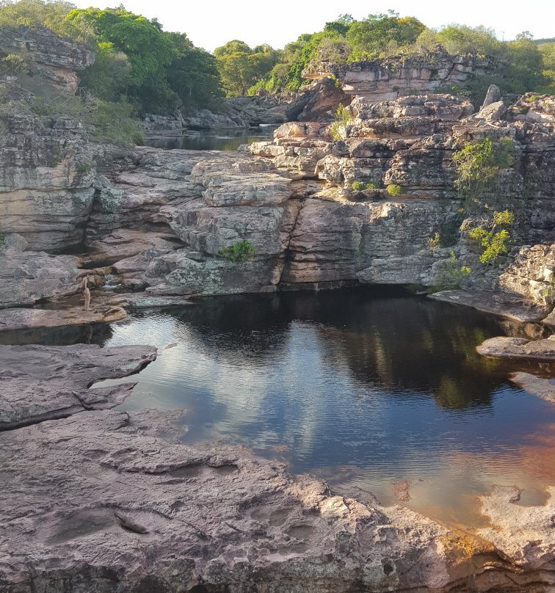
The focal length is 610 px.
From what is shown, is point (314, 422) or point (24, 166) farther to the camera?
point (24, 166)

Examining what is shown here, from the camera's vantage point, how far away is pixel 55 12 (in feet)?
165

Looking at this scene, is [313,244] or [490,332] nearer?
[490,332]

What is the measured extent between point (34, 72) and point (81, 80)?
6821 mm

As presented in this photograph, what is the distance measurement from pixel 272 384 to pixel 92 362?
20.8 feet

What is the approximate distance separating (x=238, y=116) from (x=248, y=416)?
2582 inches

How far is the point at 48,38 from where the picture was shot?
4381 cm

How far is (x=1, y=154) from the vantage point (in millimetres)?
30391

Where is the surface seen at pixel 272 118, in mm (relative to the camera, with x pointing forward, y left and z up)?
(79062, 618, 23040)

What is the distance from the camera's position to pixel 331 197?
3350cm

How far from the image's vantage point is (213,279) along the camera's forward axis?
99.2ft

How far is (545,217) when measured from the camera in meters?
32.1

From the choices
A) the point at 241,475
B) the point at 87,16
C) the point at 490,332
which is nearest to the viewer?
the point at 241,475

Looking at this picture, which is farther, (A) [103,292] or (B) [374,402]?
(A) [103,292]

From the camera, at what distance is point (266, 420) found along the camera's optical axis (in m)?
18.5

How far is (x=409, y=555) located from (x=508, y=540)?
2338 mm

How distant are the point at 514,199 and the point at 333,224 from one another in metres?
9.67

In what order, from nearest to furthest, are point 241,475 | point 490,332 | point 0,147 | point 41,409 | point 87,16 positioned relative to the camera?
1. point 241,475
2. point 41,409
3. point 490,332
4. point 0,147
5. point 87,16

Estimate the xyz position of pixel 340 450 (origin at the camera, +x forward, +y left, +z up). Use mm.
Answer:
(16906, -1737, -4277)

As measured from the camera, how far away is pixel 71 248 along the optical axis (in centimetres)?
3334

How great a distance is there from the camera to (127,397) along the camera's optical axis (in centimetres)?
1970

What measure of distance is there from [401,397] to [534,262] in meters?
11.8

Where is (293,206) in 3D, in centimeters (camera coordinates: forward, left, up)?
(3278, -85, 483)
